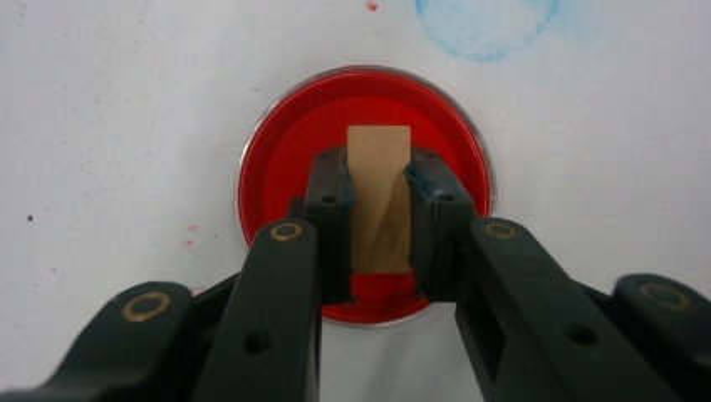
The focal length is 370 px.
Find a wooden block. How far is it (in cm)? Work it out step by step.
Location: (379, 196)
Edge pixels: (379, 126), (379, 273)
Size in pixels = 273 − 126 = 147 px
Actual size ≈ 3.9 cm
Distance = focal length × actual size / size in pixels = 370 × 3.9 / 147 = 9.8 cm
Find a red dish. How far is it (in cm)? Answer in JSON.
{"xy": [277, 158], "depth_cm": 11.4}
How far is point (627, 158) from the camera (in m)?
0.115
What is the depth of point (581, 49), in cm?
11.5
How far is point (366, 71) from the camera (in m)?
0.109
